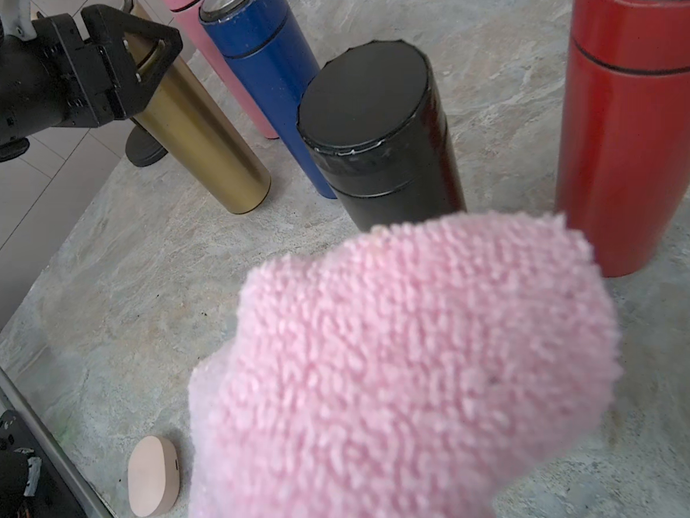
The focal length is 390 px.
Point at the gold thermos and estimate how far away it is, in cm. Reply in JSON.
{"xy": [202, 134], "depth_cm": 37.7}
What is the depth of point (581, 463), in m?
0.253
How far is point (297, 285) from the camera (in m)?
0.058
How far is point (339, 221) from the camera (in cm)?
43.1
